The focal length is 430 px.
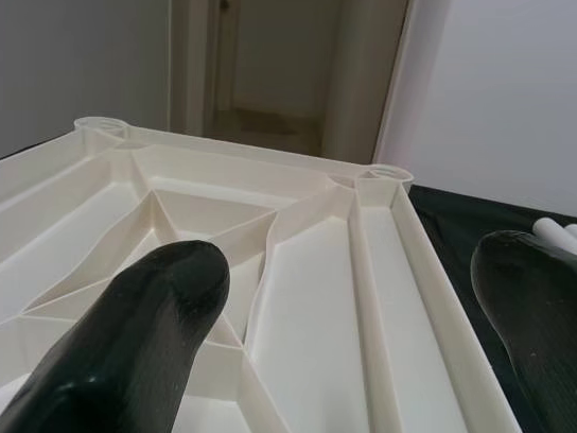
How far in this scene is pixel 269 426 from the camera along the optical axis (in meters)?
0.16

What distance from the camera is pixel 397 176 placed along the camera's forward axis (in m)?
0.42

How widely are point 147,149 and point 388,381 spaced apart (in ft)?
0.94

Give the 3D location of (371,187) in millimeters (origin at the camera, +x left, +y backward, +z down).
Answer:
(-78, -395, -27)

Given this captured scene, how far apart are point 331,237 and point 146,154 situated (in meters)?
0.18

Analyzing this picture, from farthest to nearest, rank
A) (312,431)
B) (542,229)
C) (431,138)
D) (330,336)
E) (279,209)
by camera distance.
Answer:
(431,138) > (542,229) > (279,209) > (330,336) > (312,431)

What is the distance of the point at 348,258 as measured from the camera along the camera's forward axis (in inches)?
12.40

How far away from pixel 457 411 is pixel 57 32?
998 mm

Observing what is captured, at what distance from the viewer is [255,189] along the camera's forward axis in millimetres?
396

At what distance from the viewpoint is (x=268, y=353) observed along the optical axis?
0.703ft

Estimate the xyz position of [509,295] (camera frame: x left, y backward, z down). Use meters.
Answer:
(-0.045, -0.084, 0.016)

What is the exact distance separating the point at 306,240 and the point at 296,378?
144 millimetres

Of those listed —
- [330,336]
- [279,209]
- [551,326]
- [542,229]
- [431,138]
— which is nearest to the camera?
[551,326]

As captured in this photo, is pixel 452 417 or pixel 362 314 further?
pixel 362 314

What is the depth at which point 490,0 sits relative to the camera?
53.5cm

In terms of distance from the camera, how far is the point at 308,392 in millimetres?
192

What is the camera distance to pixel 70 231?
0.944 ft

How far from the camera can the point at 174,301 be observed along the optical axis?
74 millimetres

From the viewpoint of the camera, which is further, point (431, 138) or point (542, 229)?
point (431, 138)

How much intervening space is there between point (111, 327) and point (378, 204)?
0.36 meters

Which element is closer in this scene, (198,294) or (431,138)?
(198,294)

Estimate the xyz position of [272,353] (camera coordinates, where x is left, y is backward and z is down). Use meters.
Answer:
(0.008, -0.215, 0.069)

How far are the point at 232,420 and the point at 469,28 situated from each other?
22.30 inches
